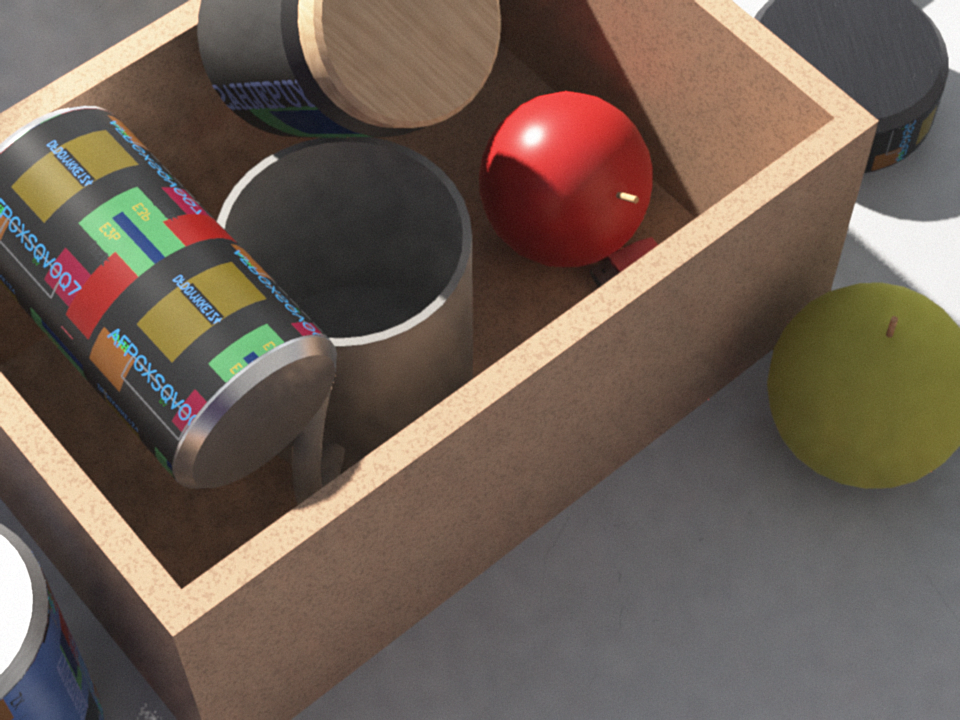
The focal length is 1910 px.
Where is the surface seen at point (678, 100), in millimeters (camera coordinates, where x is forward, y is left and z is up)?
(743, -77, 101)

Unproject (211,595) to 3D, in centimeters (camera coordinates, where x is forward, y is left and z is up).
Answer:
(57.0, 8.0, -7.0)

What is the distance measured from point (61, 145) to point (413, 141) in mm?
223

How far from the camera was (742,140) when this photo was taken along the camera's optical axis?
722 millimetres

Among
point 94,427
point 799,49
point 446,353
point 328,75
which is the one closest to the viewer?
point 328,75

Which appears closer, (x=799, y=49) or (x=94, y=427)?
(x=94, y=427)

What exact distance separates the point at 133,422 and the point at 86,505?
3.0 centimetres

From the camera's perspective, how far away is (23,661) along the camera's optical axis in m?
0.572

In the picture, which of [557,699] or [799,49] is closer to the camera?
[557,699]

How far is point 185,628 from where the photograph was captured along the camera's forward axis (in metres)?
0.565

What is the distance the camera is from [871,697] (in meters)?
0.680

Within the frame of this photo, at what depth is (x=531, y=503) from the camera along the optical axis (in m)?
0.690

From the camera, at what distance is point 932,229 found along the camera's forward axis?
2.580ft

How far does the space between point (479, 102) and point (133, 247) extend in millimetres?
259

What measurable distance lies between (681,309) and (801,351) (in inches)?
2.16

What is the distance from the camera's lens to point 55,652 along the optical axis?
594 mm

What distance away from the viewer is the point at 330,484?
589 millimetres
